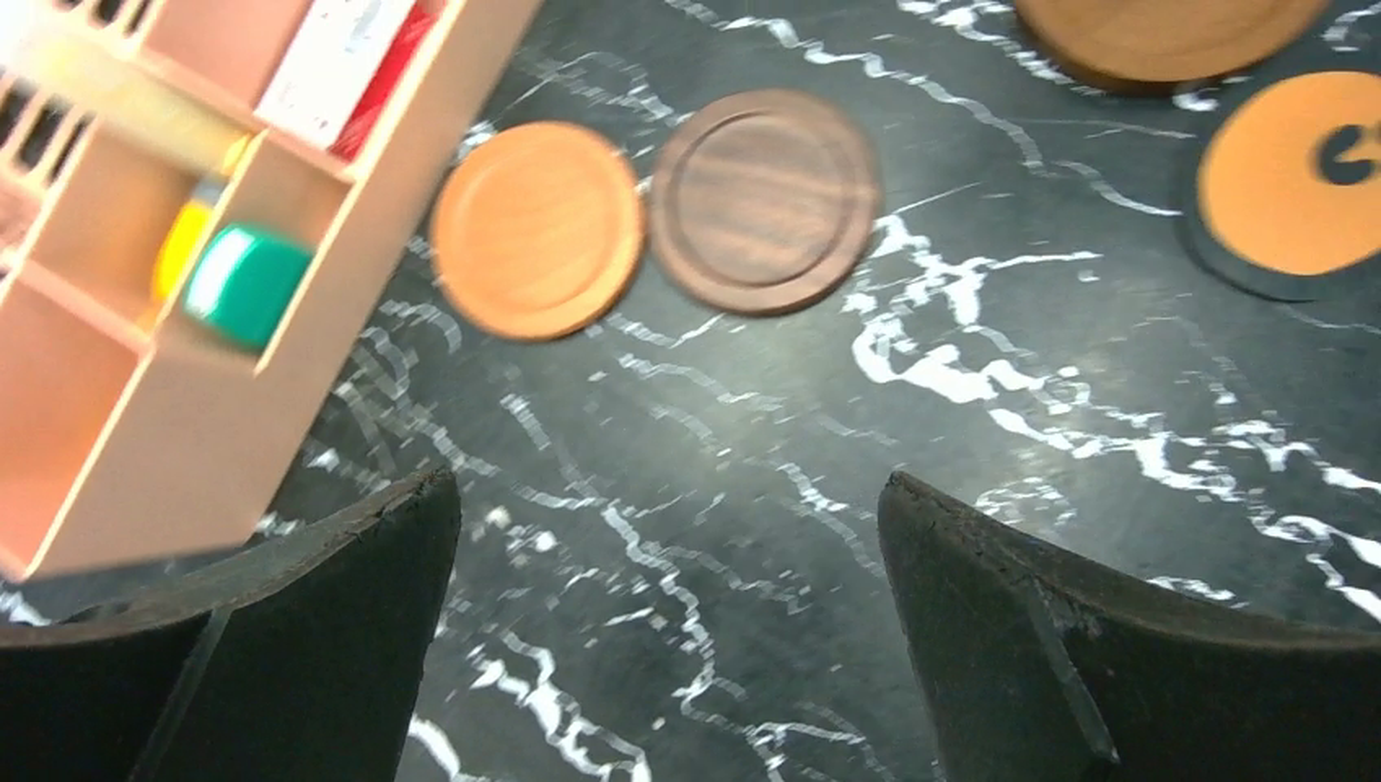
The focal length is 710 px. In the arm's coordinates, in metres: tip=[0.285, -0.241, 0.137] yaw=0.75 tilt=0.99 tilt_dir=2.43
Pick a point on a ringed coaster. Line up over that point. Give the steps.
Ringed coaster: pixel (764, 175)
Where the gripper would land: (723, 478)
Gap right in the image ≈ 0.018 m
Gap up in the image ≈ 0.116 m
Image right, in the arm's axes = (cos(yaw), sin(yaw)) = (cos(0.75), sin(0.75)) = (0.732, 0.682)
Image up, in the arm's axes = (-sin(yaw), cos(yaw)) = (-0.682, 0.732)
Move = gap right × image right + gap up × image up = 0.018 × (0.732, 0.682) + 0.116 × (-0.682, 0.732) = (-0.066, 0.097) m
Target = tip + move = (0.285, -0.241) + (-0.066, 0.097) = (0.219, -0.144) m
Length of the move = √((-0.066)² + 0.097²) = 0.117 m
Lined up already (within 0.02 m)? 0.117 ≥ 0.02, so no
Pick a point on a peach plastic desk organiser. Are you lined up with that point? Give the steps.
Peach plastic desk organiser: pixel (155, 419)
Where the gripper would land: (723, 478)
Gap right in the image ≈ -0.181 m
Gap up in the image ≈ 0.018 m
Image right, in the arm's axes = (cos(yaw), sin(yaw)) = (cos(0.75), sin(0.75)) = (0.732, 0.682)
Image up, in the arm's axes = (-sin(yaw), cos(yaw)) = (-0.682, 0.732)
Move = gap right × image right + gap up × image up = -0.181 × (0.732, 0.682) + 0.018 × (-0.682, 0.732) = (-0.145, -0.110) m
Target = tip + move = (0.285, -0.241) + (-0.145, -0.110) = (0.140, -0.351) m
Length of the move = √((-0.145)² + (-0.110)²) = 0.182 m
Lined up (within 0.02 m)? 0.182 ≥ 0.02, so no
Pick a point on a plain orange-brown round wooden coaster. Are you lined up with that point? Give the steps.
Plain orange-brown round wooden coaster: pixel (1129, 44)
Where the gripper would land: (723, 478)
Gap right in the image ≈ 0.149 m
Gap up in the image ≈ 0.154 m
Image right, in the arm's axes = (cos(yaw), sin(yaw)) = (cos(0.75), sin(0.75)) = (0.732, 0.682)
Image up, in the arm's axes = (-sin(yaw), cos(yaw)) = (-0.682, 0.732)
Move = gap right × image right + gap up × image up = 0.149 × (0.732, 0.682) + 0.154 × (-0.682, 0.732) = (0.004, 0.214) m
Target = tip + move = (0.285, -0.241) + (0.004, 0.214) = (0.289, -0.027) m
Length of the move = √(0.004² + 0.214²) = 0.214 m
Lined up (within 0.02 m)? 0.214 ≥ 0.02, so no
